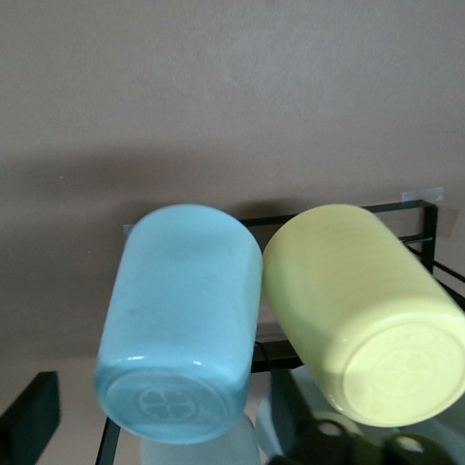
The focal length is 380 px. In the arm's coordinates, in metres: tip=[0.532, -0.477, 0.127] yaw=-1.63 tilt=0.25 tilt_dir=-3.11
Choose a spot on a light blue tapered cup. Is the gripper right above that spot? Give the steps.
Light blue tapered cup: at (178, 325)
Going straight down, the gripper lands at: (166, 378)
Offset right in the image ≈ 0.006 m
Offset up in the image ≈ 0.037 m
Image right, in the arm's axes = (cos(yaw), sin(yaw)) = (cos(-1.63), sin(-1.63)) = (-0.059, -0.998)
Image up, in the arm's axes = (-sin(yaw), cos(yaw)) = (0.998, -0.059)
Move = offset right × image right + offset up × image up = 0.006 × (-0.059, -0.998) + 0.037 × (0.998, -0.059) = (0.037, -0.008) m
New position = tip + move = (0.532, -0.477) + (0.037, -0.008) = (0.569, -0.485) m
Length of the move = √(0.037² + (-0.008)²) = 0.038 m
Lined up (within 0.02 m)? 0.038 ≥ 0.02, so no
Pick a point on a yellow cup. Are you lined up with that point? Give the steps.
Yellow cup: at (369, 309)
Going straight down, the gripper lands at: (166, 378)
Offset right in the image ≈ 0.071 m
Offset up in the image ≈ 0.046 m
Image right, in the arm's axes = (cos(yaw), sin(yaw)) = (cos(-1.63), sin(-1.63)) = (-0.059, -0.998)
Image up, in the arm's axes = (-sin(yaw), cos(yaw)) = (0.998, -0.059)
Move = offset right × image right + offset up × image up = 0.071 × (-0.059, -0.998) + 0.046 × (0.998, -0.059) = (0.042, -0.074) m
New position = tip + move = (0.532, -0.477) + (0.042, -0.074) = (0.574, -0.551) m
Length of the move = √(0.042² + (-0.074)²) = 0.085 m
Lined up (within 0.02 m)? 0.085 ≥ 0.02, so no
